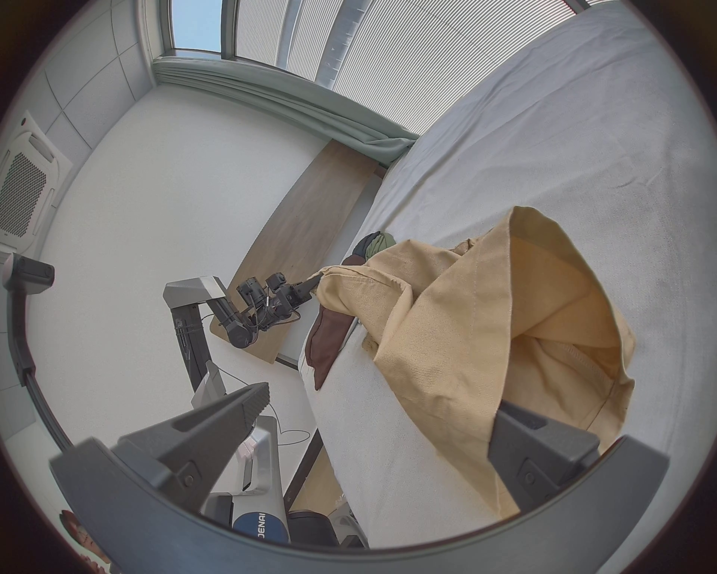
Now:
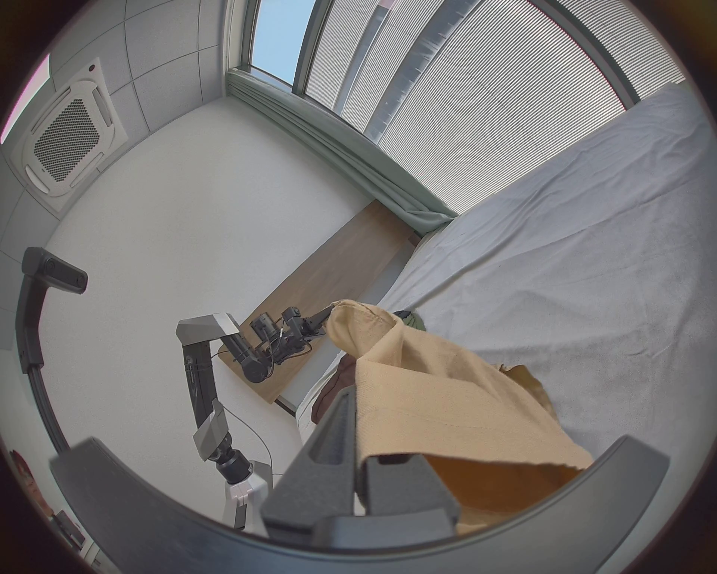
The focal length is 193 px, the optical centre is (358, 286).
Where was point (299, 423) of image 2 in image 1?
[302, 374]
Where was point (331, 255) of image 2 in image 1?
[296, 203]
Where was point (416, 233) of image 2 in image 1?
[381, 164]
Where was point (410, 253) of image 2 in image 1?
[378, 186]
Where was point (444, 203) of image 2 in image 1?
[405, 128]
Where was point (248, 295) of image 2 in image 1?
[224, 265]
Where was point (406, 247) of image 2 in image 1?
[373, 181]
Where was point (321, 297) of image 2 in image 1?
[295, 248]
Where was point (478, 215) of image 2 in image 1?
[438, 129]
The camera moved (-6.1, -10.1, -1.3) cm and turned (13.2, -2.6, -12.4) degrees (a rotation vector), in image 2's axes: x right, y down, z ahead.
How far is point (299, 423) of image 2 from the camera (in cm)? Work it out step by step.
Same point in image 1: (302, 374)
Lens distortion: too large to triangulate
Depth ≈ 73.1 cm
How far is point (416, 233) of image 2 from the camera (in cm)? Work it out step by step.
Same point in image 1: (381, 164)
Lens distortion: too large to triangulate
Depth ≈ 143.4 cm
